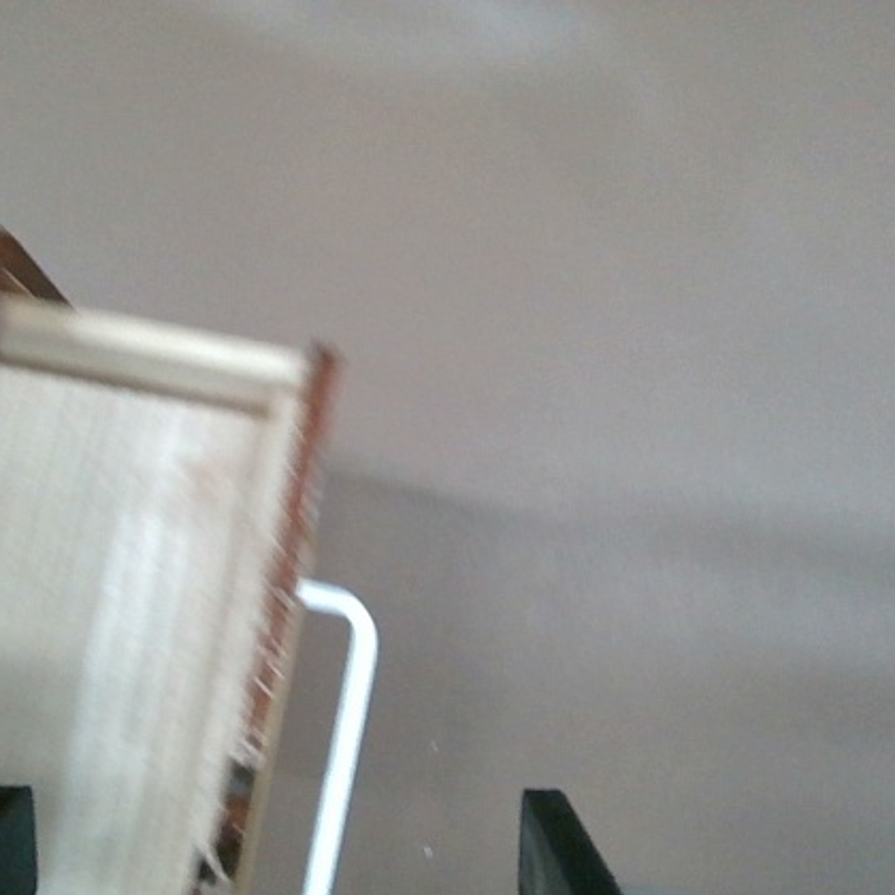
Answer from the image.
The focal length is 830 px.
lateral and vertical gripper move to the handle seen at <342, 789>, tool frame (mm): right: 17, down: 105
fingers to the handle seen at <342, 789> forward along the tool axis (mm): 267
